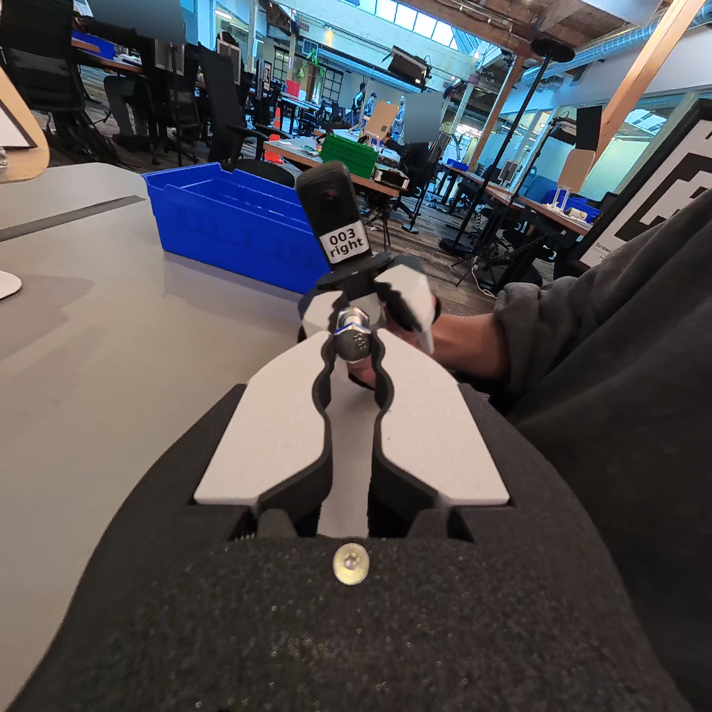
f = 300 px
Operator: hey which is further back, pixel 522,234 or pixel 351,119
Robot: Pixel 351,119.
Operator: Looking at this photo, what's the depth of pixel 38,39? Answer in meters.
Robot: 1.9 m.
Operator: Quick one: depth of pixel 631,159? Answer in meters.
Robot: 4.1 m.
